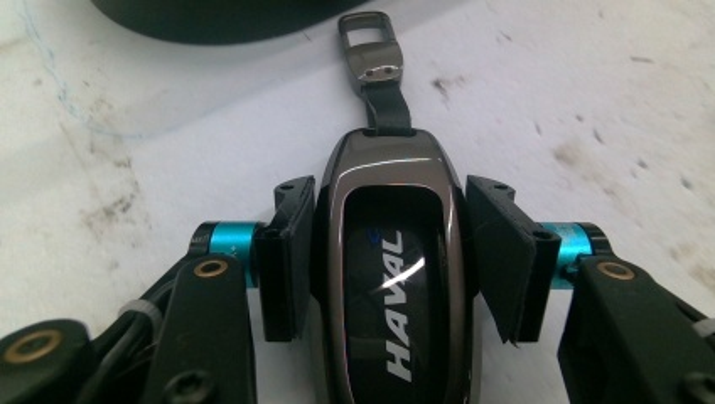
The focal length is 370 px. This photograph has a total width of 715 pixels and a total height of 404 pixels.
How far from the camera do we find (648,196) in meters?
0.118

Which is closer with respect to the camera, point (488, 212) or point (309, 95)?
point (488, 212)

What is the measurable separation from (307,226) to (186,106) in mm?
80

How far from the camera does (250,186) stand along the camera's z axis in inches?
4.66

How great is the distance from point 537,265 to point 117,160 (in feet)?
0.425

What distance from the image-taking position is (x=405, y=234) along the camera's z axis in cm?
8.8

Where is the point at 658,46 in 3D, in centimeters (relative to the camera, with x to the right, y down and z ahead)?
(12.3, -6.4, 14.9)

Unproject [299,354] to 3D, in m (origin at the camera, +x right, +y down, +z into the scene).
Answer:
(-0.014, 0.037, 0.089)

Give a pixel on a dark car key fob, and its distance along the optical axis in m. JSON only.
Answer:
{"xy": [392, 278], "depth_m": 0.084}

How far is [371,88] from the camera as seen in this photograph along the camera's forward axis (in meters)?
0.123

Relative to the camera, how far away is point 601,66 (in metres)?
0.144

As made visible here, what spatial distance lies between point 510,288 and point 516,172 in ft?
0.194

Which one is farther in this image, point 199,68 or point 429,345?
point 199,68

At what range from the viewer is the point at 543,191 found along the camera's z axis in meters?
0.118

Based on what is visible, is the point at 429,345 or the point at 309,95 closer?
the point at 429,345

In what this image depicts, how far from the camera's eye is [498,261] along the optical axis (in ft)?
0.259

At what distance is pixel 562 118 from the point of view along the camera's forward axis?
132 mm

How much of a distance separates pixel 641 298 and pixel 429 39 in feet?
0.408
